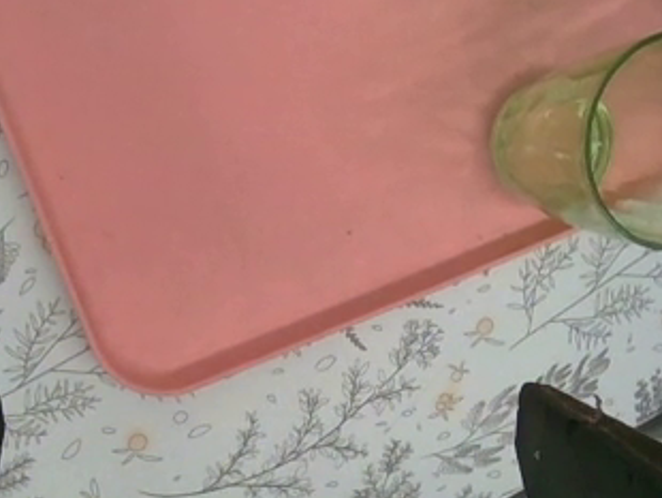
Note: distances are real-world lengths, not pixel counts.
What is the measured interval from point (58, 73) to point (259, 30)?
88 mm

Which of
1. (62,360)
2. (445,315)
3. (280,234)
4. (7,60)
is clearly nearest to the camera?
(7,60)

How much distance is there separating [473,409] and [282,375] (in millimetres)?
102

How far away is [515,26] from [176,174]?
0.575 ft

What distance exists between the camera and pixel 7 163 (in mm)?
343

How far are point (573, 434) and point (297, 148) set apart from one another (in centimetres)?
26.9

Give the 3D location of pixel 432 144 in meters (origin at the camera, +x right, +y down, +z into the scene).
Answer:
(0.046, -0.048, 0.400)

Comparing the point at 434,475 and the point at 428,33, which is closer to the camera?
the point at 428,33

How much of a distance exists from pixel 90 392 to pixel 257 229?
0.104 meters

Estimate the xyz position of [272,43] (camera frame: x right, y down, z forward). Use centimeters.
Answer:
(-2.6, -9.0, 37.1)

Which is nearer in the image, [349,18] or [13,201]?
[13,201]

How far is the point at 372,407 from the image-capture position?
1.333 ft

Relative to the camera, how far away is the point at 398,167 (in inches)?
15.57

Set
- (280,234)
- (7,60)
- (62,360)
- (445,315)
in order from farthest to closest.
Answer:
(445,315) > (280,234) > (62,360) > (7,60)

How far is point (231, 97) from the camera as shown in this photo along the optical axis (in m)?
0.367

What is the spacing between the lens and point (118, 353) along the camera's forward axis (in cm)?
36.0

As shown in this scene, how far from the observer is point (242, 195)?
14.66 inches

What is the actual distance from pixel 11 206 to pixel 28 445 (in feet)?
0.347

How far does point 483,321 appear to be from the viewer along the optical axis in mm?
421

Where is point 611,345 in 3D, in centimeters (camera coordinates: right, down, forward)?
(14.4, 5.0, 44.7)

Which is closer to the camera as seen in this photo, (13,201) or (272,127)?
(13,201)

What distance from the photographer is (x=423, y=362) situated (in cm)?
41.3

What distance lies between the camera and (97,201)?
352mm
